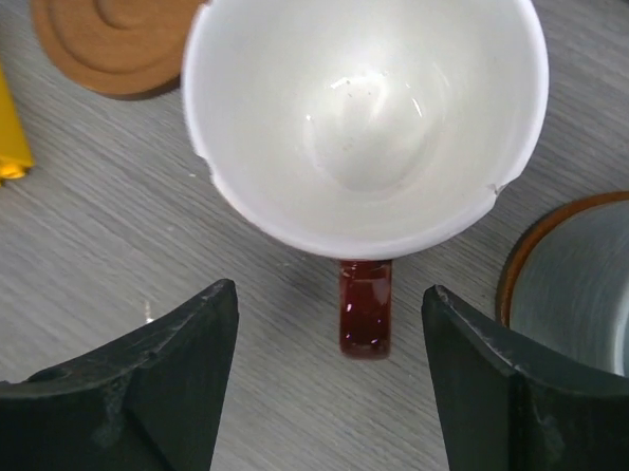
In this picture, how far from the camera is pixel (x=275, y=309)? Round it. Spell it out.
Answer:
twenty-three centimetres
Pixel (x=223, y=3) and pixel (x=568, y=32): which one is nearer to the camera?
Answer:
pixel (x=223, y=3)
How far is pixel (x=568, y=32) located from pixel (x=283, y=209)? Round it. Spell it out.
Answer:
seventeen centimetres
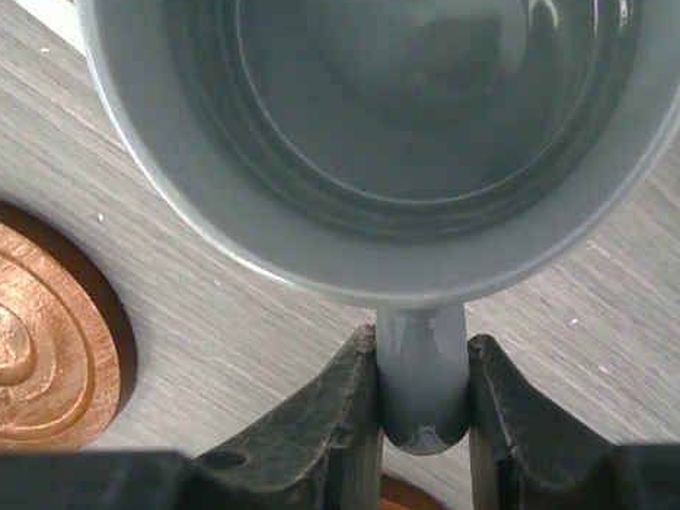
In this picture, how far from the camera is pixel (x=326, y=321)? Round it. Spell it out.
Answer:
twenty-two centimetres
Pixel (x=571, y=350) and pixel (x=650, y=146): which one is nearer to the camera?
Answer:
pixel (x=650, y=146)
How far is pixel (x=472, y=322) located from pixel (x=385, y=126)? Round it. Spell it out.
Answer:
eight centimetres
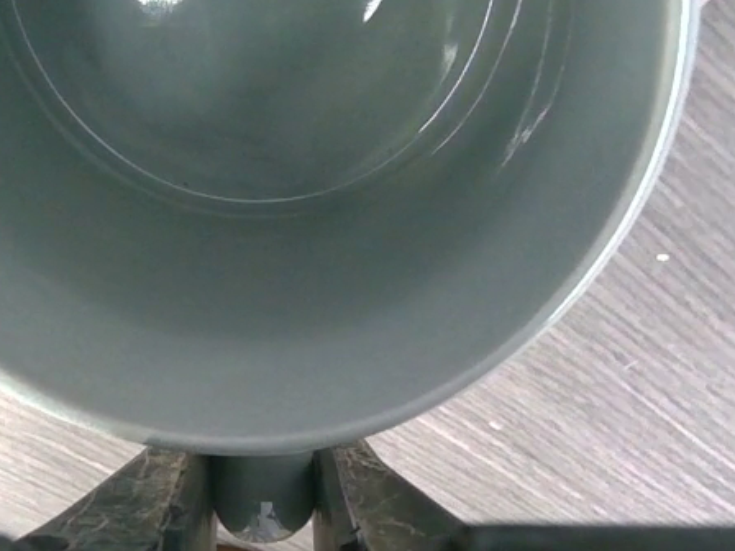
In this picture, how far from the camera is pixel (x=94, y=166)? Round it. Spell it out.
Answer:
thirteen centimetres
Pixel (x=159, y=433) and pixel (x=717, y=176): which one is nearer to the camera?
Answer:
pixel (x=159, y=433)
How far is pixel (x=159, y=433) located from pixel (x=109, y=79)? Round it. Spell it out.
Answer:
nine centimetres
